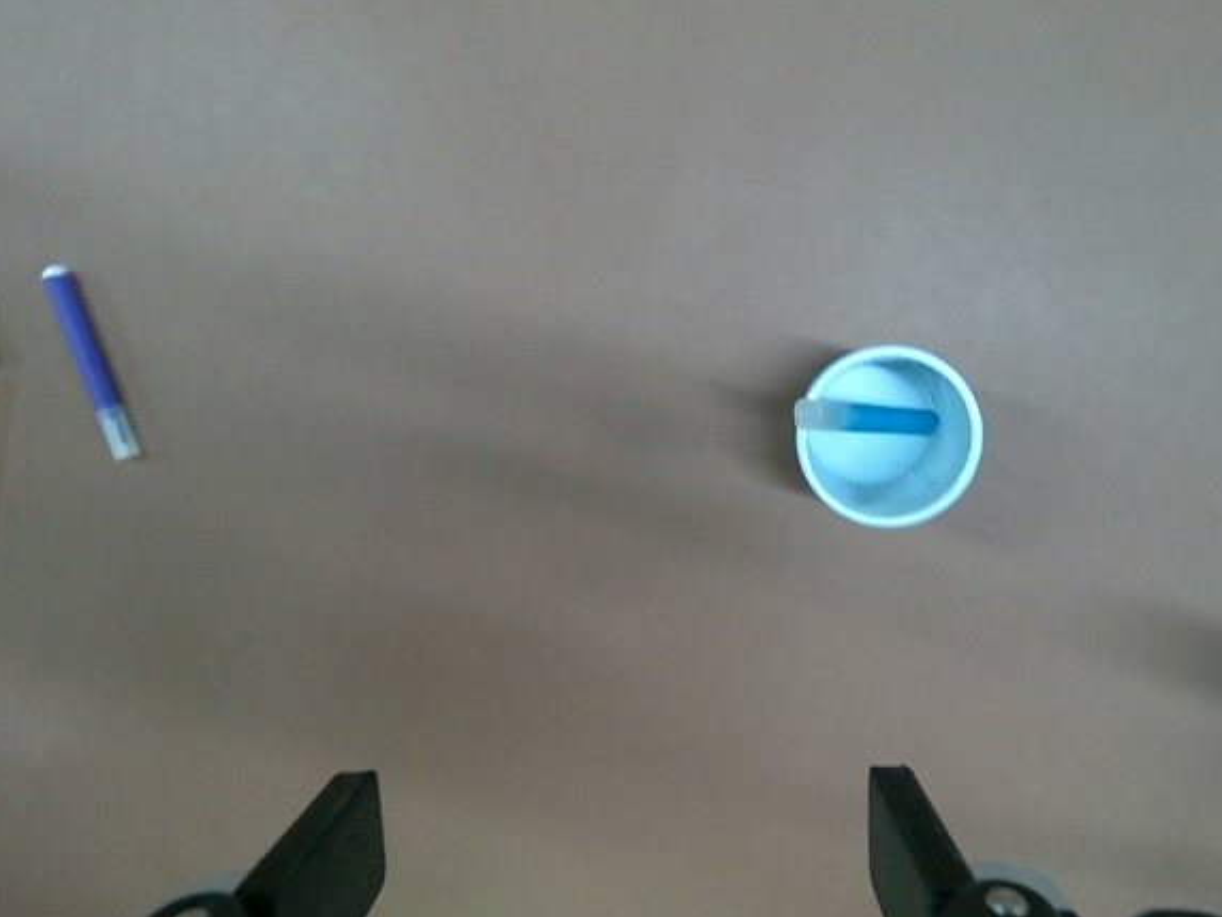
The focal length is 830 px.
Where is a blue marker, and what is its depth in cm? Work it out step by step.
Pixel: (60, 283)
Opposite edges: (53, 266), (131, 459)
Size in pixels = √((131 − 53)² + (459 − 266)²) = 208 px
Physical size ≈ 13.3 cm
Depth = focal length × physical size / size in pixels = 830 × 13.3 / 208 = 53.1 cm
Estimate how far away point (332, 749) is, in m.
0.595
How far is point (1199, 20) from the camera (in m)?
0.436
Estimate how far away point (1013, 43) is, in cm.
45.0
